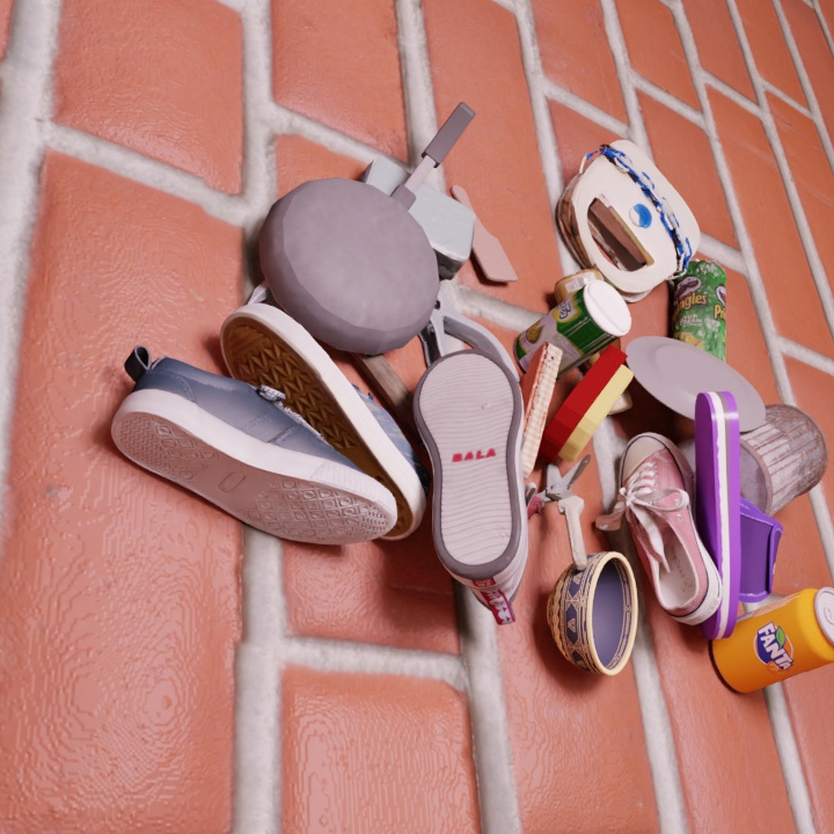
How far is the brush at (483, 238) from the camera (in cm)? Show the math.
Opposite edges: (453, 185), (505, 284)
Physical size across the line of sight ~ 12.7 cm
Size in pixels = sqrt((505 - 453)**2 + (284 - 185)**2) = 112 px
Focal length ~ 1060 px
Depth = focal length * physical size / size in pixels = 1060 * 12.7 / 112 = 120.2 cm
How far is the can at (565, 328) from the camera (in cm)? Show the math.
Opposite edges: (521, 368), (622, 298)
Physical size across the line of sight ~ 13.2 cm
Size in pixels = sqrt((622 - 521)**2 + (368 - 298)**2) = 123 px
Depth = focal length * physical size / size in pixels = 1060 * 13.2 / 123 = 113.8 cm
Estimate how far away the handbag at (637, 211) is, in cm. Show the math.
Opposite edges: (583, 158), (681, 273)
Physical size across the line of sight ~ 19.5 cm
Size in pixels = sqrt((681 - 583)**2 + (273 - 158)**2) = 151 px
Depth = focal length * physical size / size in pixels = 1060 * 19.5 / 151 = 136.9 cm
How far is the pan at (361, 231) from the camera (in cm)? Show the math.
Opposite edges: (468, 105), (317, 340)
Physical size across the line of sight ~ 27.2 cm
Size in pixels = sqrt((468 - 317)**2 + (340 - 105)**2) = 279 px
Depth = focal length * physical size / size in pixels = 1060 * 27.2 / 279 = 103.3 cm
